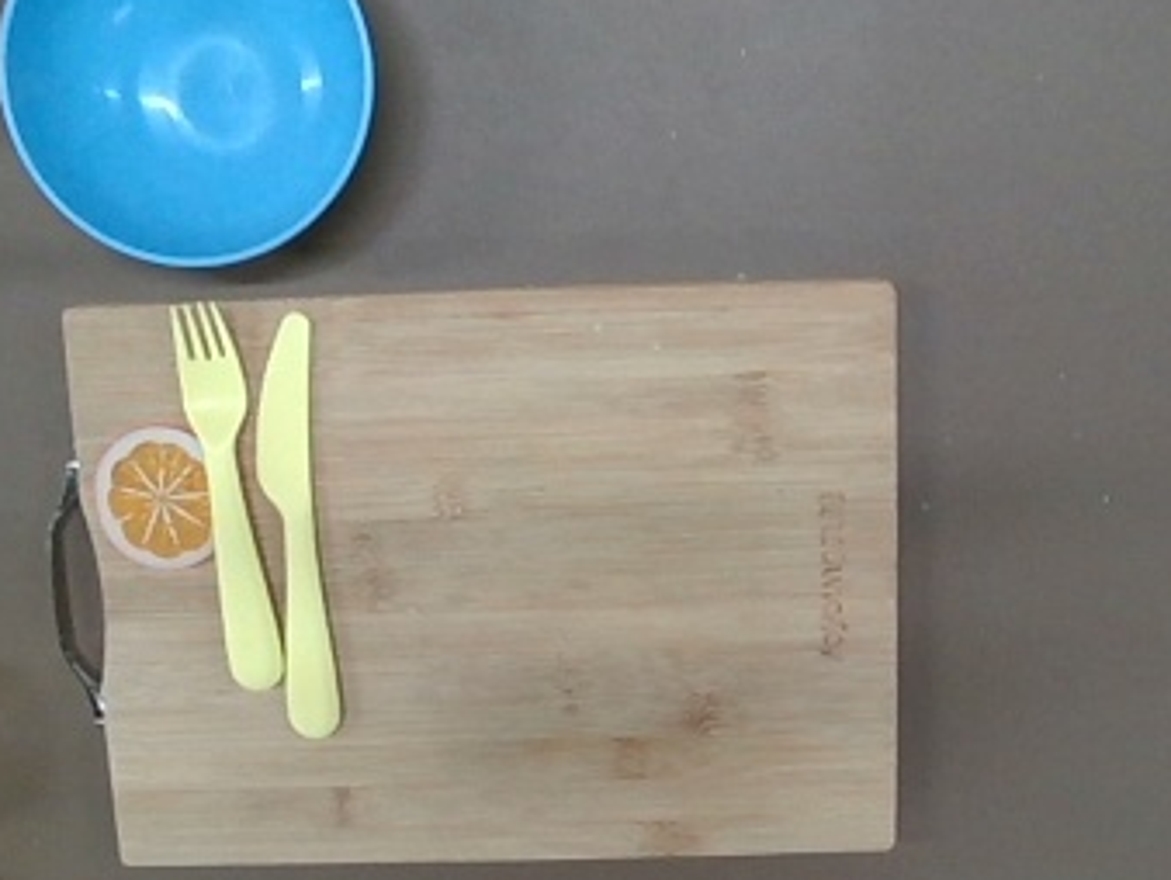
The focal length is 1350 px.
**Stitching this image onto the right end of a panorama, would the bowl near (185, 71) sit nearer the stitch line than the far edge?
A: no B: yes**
B

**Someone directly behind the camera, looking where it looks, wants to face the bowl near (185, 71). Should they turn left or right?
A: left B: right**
A

